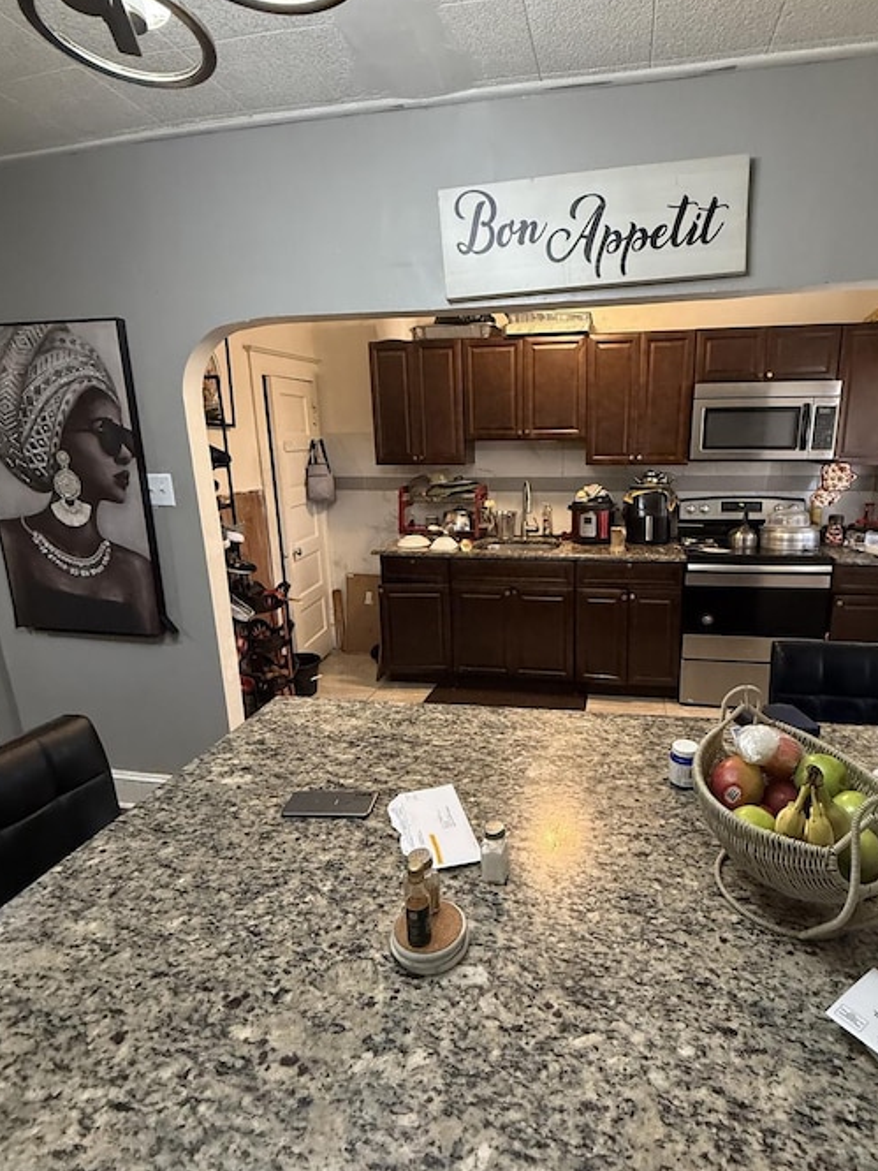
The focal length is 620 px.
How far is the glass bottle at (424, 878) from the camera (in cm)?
86.5
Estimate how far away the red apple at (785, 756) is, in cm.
103.2
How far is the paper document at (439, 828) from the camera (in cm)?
116.6
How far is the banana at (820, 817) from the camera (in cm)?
87.1
